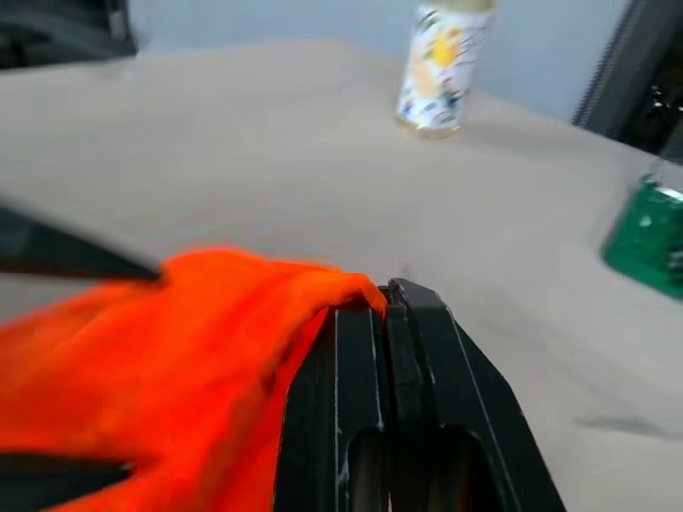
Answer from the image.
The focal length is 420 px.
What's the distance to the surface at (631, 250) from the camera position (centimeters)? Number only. 30.7
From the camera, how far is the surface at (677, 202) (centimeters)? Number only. 35.5
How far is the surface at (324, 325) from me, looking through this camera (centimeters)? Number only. 7.3
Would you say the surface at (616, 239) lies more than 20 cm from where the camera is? yep
